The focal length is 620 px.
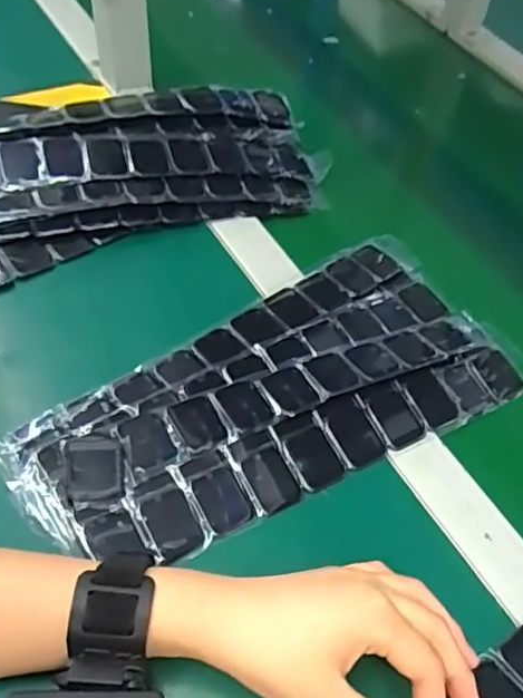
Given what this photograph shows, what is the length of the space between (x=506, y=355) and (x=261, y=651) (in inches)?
12.43

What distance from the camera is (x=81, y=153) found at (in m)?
0.548

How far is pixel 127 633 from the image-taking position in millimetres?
263

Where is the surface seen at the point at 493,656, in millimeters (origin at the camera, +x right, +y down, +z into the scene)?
(127, 168, 309)

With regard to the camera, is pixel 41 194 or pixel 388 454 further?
pixel 41 194

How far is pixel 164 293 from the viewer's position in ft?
1.680

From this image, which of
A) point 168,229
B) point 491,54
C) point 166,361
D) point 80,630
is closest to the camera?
point 80,630

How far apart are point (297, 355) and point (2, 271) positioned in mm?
230

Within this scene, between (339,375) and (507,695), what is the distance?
221mm

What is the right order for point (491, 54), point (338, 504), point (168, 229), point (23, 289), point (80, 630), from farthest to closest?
1. point (491, 54)
2. point (168, 229)
3. point (23, 289)
4. point (338, 504)
5. point (80, 630)

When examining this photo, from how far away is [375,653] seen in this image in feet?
0.876

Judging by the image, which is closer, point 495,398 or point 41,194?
point 495,398

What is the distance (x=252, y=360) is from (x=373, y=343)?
89mm

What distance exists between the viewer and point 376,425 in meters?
0.405

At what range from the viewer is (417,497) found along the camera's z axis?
0.381 m

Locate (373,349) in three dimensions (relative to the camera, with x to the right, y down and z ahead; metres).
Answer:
(0.081, 0.004, 0.449)

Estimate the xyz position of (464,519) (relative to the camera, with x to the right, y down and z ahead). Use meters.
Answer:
(0.128, 0.108, 0.373)

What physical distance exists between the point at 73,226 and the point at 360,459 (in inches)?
11.34

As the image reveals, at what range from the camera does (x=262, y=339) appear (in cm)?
44.8

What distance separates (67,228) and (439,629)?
0.397 m

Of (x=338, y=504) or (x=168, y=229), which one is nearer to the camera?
(x=338, y=504)

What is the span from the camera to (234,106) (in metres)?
0.593

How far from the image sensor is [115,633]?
262mm
